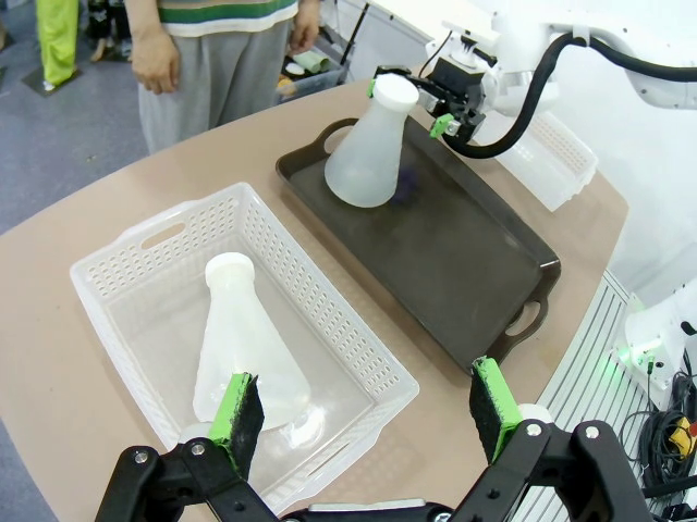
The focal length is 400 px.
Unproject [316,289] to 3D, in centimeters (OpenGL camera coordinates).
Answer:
(-3.1, -2.4, -39.2)

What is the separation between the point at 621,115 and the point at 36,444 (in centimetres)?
173.4

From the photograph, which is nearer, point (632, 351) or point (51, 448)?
point (51, 448)

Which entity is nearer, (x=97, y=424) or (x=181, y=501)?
(x=181, y=501)

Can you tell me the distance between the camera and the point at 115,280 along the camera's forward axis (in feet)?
1.194

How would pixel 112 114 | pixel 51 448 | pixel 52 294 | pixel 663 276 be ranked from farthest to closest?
1. pixel 112 114
2. pixel 663 276
3. pixel 52 294
4. pixel 51 448

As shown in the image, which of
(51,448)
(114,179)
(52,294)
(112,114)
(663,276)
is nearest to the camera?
(51,448)

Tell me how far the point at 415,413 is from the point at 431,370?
5.8 cm

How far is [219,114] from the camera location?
878 mm

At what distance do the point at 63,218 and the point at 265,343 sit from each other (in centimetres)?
31.8

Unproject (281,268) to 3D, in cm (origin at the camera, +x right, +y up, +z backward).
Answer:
(-7.2, -0.3, -42.6)

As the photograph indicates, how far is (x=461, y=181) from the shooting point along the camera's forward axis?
619 millimetres

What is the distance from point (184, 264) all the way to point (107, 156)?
1441mm

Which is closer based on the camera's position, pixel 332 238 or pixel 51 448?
pixel 51 448

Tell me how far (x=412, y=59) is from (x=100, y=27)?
1764mm

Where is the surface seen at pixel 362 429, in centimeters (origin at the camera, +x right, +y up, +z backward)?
(1.4, -15.4, -34.9)

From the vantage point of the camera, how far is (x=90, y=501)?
273 millimetres

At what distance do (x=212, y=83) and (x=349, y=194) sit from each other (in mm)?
501

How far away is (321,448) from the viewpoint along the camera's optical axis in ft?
1.213

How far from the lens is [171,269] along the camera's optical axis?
1.367 feet

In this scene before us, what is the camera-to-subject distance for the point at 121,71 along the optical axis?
1.735 m

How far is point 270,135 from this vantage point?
0.565 metres

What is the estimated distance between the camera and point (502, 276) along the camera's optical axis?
0.549 metres
